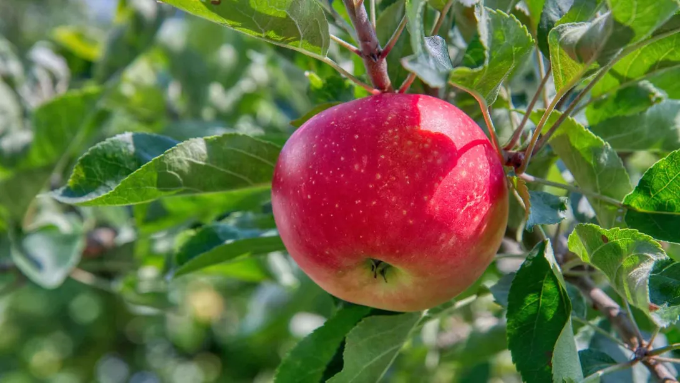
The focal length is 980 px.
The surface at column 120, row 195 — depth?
roughly 328 mm
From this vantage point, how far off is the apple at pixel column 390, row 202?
roughly 289 mm
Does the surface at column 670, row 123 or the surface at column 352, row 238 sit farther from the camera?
the surface at column 670, row 123
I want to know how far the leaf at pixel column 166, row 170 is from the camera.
roughly 330 mm
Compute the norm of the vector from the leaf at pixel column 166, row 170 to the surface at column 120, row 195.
roughly 18 mm
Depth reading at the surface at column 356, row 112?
roughly 305 mm
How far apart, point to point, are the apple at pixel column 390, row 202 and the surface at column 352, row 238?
roughly 16 mm
